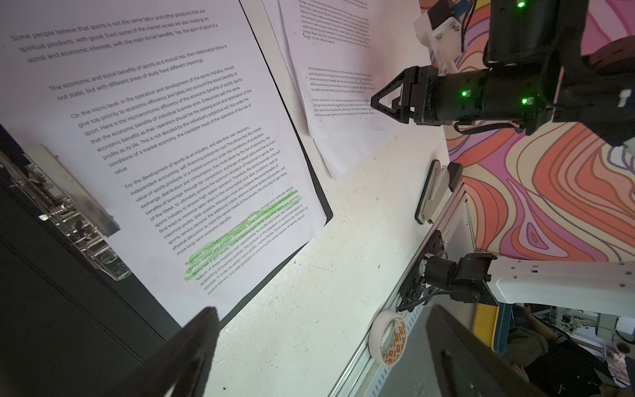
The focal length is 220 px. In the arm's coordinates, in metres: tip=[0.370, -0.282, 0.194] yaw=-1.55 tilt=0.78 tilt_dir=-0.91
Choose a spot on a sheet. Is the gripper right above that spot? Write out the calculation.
Sheet: at (140, 86)
Going straight down, the gripper lands at: (210, 243)
Gap right in the image ≈ -0.055 m
Gap up in the image ≈ 0.136 m
Image right, in the arm's axes = (cos(yaw), sin(yaw)) = (cos(-1.55), sin(-1.55)) = (0.021, -1.000)
Image up, in the arm's axes = (-sin(yaw), cos(yaw)) = (1.000, 0.021)
Move = gap right × image right + gap up × image up = -0.055 × (0.021, -1.000) + 0.136 × (1.000, 0.021) = (0.135, 0.058) m
Target = tip + move = (0.370, -0.282) + (0.135, 0.058) = (0.505, -0.224) m
Length of the move = √(0.135² + 0.058²) = 0.147 m
Lined up (within 0.02 m)? 0.147 ≥ 0.02, so no
